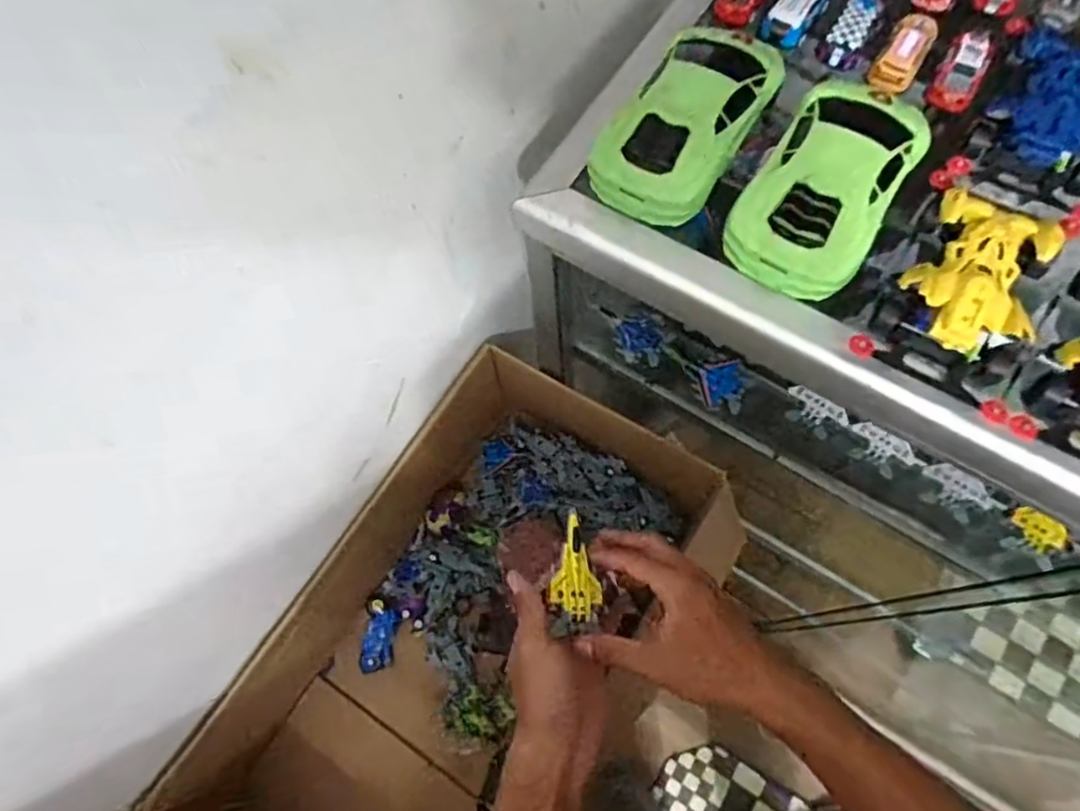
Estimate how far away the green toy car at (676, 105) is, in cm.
41.9
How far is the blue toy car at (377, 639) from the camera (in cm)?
72.1
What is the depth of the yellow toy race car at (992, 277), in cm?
36.4
